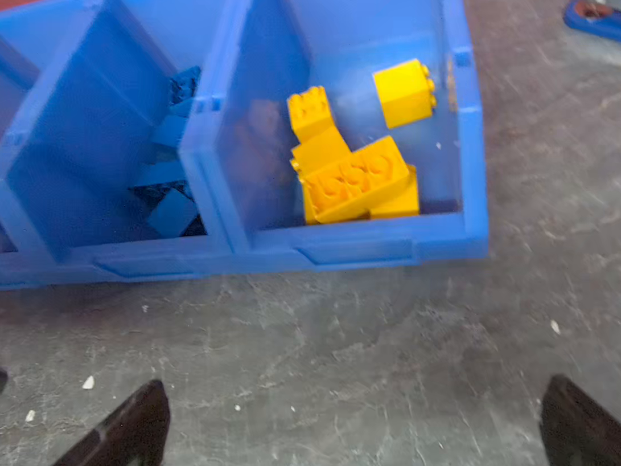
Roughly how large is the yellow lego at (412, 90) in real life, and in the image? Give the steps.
Real size: about 4.3 cm
Edge pixels: (380, 100), (434, 84)
Size in the image = sqrt((434 - 380)^2 + (100 - 84)^2) = 56 px
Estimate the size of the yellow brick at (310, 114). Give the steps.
Real size: about 3.5 cm
Edge pixels: (303, 92), (316, 134)
Size in the image = sqrt((316 - 303)^2 + (134 - 92)^2) = 44 px
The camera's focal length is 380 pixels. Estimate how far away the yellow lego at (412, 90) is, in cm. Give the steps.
Depth = focal length * real size / size in the image = 380 * 4.3 / 56 = 29.2 cm
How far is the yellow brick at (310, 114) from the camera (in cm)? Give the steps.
Depth = focal length * real size / size in the image = 380 * 3.5 / 44 = 30.2 cm
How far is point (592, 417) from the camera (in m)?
0.078
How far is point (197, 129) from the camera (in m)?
0.219
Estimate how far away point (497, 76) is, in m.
0.326
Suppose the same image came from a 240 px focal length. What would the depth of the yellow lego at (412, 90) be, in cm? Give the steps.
Depth = focal length * real size / size in the image = 240 * 4.3 / 56 = 18.4 cm
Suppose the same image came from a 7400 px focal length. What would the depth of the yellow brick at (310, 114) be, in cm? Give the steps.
Depth = focal length * real size / size in the image = 7400 * 3.5 / 44 = 588.6 cm
